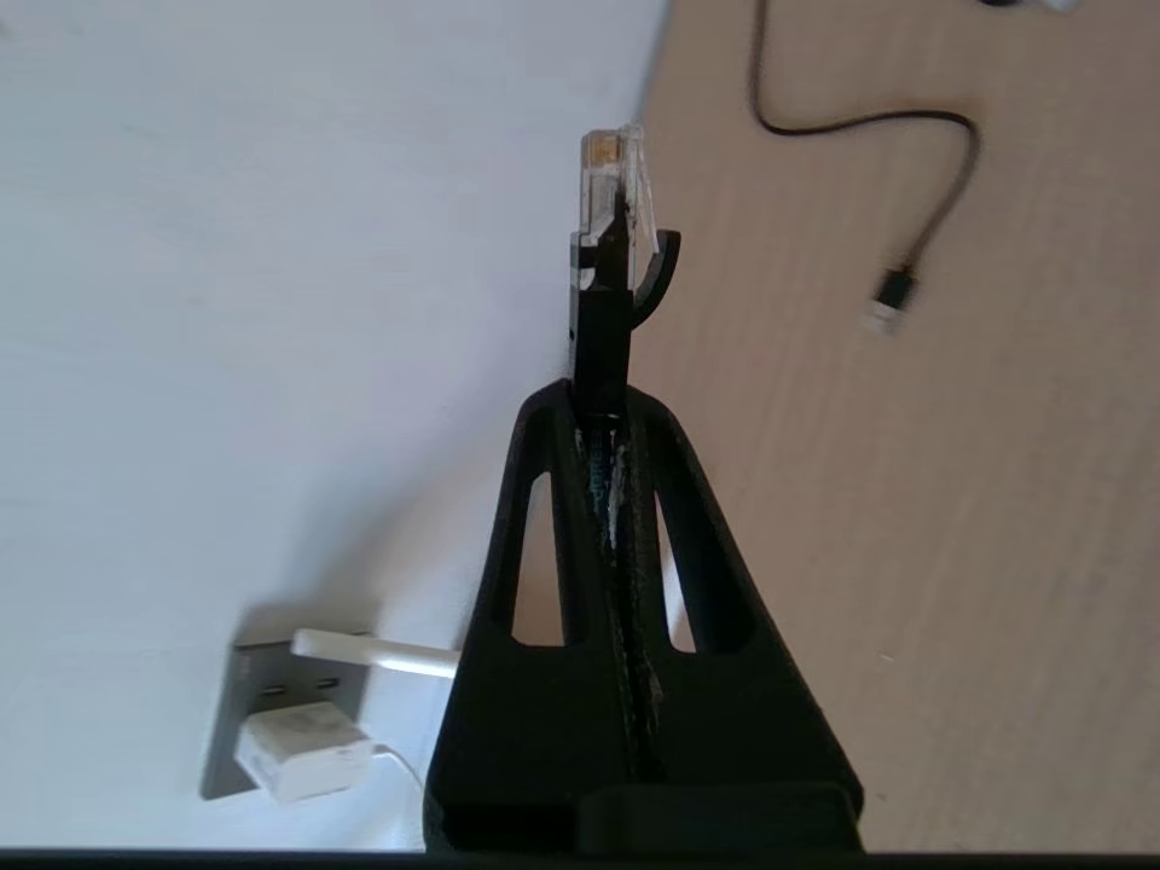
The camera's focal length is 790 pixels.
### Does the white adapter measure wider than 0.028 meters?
Yep

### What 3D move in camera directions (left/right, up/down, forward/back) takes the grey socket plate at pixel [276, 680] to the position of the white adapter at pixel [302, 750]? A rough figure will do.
Right 0.02 meters, down 0.03 meters, back 0.02 meters

